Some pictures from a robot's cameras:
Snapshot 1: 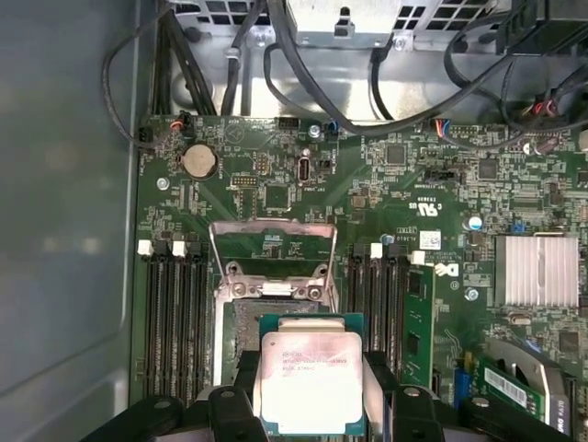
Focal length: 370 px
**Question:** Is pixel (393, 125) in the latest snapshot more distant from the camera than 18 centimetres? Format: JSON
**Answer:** {"value": true}

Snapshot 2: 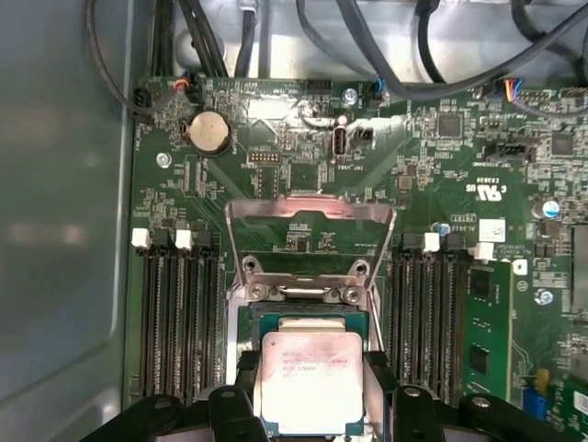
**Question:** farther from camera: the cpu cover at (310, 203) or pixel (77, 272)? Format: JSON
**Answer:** {"value": "cpu cover at (310, 203)"}

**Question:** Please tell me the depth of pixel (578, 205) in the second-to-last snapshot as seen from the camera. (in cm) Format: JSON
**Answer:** {"value_cm": 22.6}

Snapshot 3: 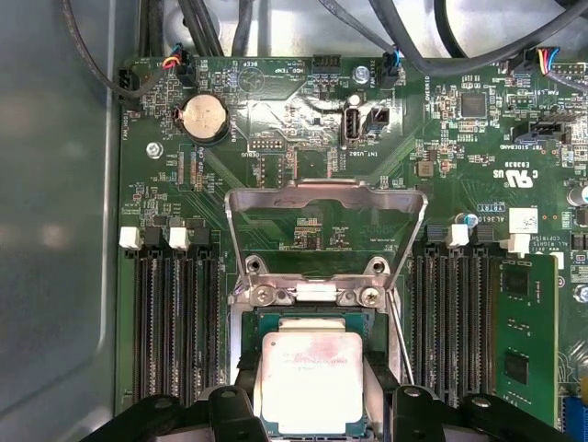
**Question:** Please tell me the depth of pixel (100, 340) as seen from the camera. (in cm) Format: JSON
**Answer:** {"value_cm": 15.6}

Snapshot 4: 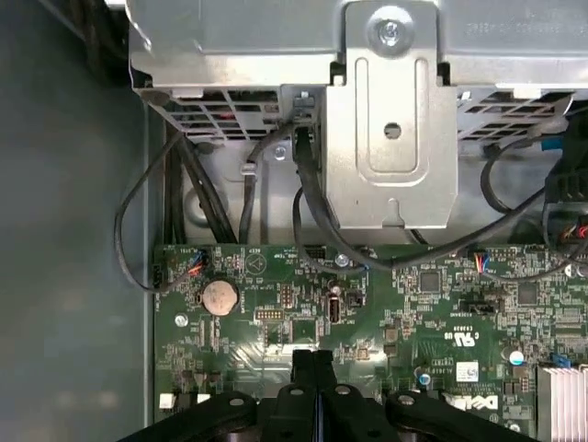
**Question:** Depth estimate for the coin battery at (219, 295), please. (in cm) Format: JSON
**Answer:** {"value_cm": 20.8}

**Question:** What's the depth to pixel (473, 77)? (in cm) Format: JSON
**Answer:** {"value_cm": 13.6}

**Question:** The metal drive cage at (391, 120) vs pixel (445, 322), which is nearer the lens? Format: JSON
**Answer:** {"value": "metal drive cage at (391, 120)"}

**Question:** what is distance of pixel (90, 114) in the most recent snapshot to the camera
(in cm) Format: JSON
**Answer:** {"value_cm": 15.1}

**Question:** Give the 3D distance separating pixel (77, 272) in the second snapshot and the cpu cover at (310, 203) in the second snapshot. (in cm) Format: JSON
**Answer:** {"value_cm": 10.7}

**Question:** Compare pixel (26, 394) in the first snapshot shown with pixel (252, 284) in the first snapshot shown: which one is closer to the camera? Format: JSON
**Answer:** {"value": "pixel (26, 394) in the first snapshot shown"}

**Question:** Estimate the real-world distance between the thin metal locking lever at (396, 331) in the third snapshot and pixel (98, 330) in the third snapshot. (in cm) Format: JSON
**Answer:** {"value_cm": 12.9}

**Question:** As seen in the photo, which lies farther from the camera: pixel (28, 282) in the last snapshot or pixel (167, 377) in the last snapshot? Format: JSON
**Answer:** {"value": "pixel (167, 377) in the last snapshot"}

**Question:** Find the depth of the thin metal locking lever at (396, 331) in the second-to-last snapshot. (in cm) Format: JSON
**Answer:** {"value_cm": 16.1}

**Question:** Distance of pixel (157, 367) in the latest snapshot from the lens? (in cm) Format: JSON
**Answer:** {"value_cm": 21.3}

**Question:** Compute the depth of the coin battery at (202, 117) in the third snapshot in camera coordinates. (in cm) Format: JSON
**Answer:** {"value_cm": 16.1}

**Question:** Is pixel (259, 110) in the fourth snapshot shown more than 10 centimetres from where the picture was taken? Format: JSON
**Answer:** {"value": true}

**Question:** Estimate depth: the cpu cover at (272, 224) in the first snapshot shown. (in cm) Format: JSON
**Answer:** {"value_cm": 22.3}

